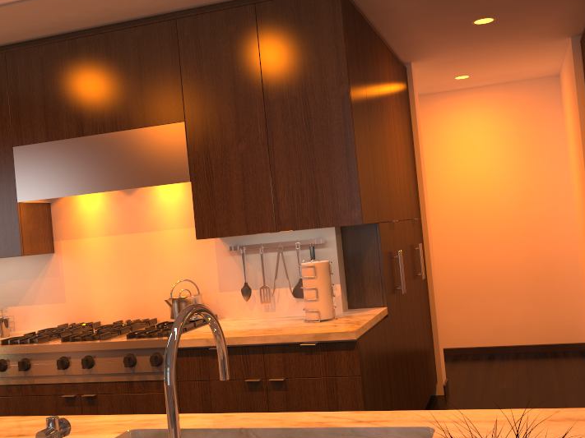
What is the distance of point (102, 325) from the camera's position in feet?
13.3

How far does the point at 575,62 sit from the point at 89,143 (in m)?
3.53

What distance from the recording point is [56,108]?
4041mm

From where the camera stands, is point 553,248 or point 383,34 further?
point 553,248

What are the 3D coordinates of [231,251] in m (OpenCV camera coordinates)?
(-0.34, 0.18, 4.07)

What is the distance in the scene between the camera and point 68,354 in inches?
143

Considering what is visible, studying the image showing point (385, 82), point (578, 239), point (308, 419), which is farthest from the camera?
point (578, 239)

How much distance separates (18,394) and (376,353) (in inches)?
72.1

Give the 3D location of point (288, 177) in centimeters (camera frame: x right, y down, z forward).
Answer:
(-2, -21, 364)

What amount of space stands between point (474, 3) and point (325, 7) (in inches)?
44.7

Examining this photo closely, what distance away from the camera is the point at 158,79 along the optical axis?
3.85m

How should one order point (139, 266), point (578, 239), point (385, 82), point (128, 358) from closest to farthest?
point (128, 358) < point (139, 266) < point (385, 82) < point (578, 239)

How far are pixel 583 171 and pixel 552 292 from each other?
185cm

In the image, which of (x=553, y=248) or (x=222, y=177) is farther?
(x=553, y=248)

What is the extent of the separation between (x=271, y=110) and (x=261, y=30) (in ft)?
1.34

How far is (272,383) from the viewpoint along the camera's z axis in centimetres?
332

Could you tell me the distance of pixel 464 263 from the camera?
7144mm

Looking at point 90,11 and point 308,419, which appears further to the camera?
point 90,11

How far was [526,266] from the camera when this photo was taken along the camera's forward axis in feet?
22.9

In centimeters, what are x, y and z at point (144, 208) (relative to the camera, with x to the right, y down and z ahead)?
(-86, -6, 423)

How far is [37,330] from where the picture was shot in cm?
441

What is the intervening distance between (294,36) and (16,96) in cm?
166

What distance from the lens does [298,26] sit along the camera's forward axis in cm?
362
